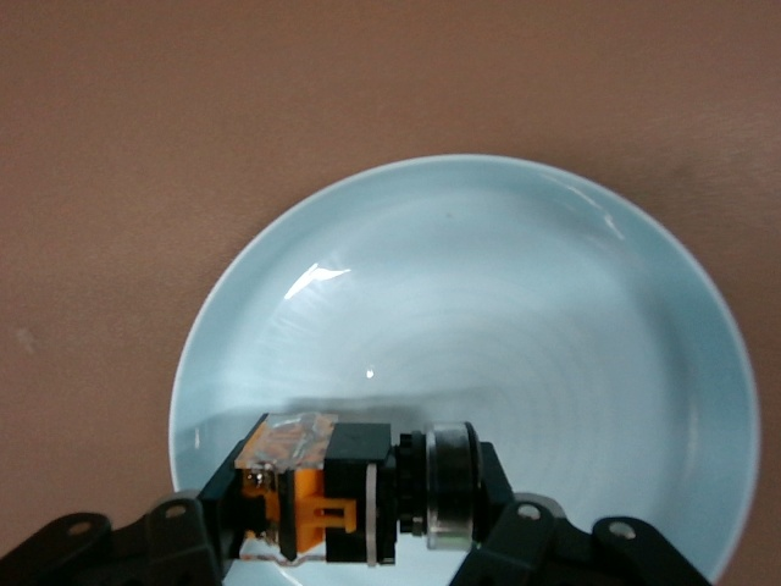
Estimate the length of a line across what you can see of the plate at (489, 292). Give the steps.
Actual size ~ 17.2 cm
Opposite edges: (207, 300), (754, 393)
Apparent size = sqrt((754 - 207)**2 + (393 - 300)**2) = 555 px
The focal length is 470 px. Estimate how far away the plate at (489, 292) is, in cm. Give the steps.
Depth = focal length * actual size / apparent size = 470 * 17.2 / 555 = 14.6 cm
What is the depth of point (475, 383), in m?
0.162
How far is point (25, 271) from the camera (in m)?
0.166
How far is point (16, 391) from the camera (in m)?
0.171
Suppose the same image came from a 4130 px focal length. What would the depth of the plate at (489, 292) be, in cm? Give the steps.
Depth = focal length * actual size / apparent size = 4130 * 17.2 / 555 = 128.0 cm
